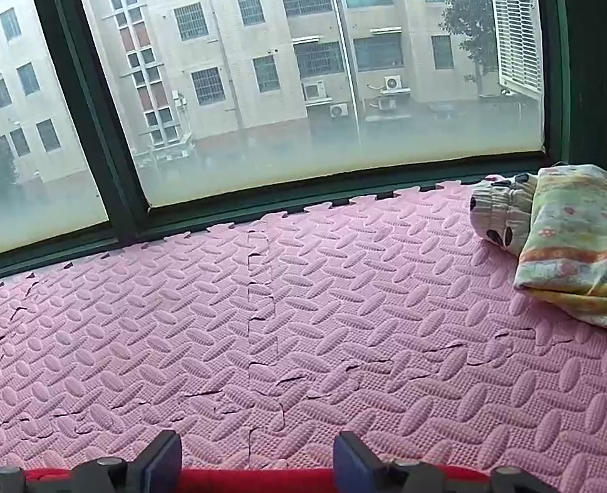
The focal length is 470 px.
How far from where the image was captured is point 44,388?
340mm

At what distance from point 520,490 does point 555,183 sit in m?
0.37

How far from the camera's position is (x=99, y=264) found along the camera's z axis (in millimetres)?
528

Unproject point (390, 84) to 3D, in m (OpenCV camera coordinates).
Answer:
(0.110, -0.204, 0.554)

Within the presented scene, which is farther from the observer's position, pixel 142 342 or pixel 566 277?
pixel 142 342

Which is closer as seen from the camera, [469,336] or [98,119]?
[469,336]

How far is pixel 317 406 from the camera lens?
0.928ft

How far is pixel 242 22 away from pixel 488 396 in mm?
468

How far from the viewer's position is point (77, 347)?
1.258 feet

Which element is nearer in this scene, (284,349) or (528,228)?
(284,349)

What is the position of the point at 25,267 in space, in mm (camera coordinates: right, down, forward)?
(-395, 17, 583)

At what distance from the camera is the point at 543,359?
281mm

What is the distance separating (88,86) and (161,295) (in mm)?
280

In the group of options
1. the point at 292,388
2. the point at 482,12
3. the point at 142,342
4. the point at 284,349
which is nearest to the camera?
the point at 292,388

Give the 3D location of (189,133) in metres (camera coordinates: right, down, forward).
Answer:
(-0.139, -0.146, 0.565)

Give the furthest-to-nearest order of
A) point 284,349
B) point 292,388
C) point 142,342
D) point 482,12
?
1. point 482,12
2. point 142,342
3. point 284,349
4. point 292,388

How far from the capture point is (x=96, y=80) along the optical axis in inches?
19.72

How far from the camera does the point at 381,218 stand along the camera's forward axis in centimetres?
49.9

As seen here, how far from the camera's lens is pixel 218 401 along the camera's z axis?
0.988 ft

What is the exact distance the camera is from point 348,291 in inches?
15.36

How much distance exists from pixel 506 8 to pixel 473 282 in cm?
38.5

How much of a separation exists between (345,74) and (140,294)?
353mm

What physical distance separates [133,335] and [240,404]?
0.475ft
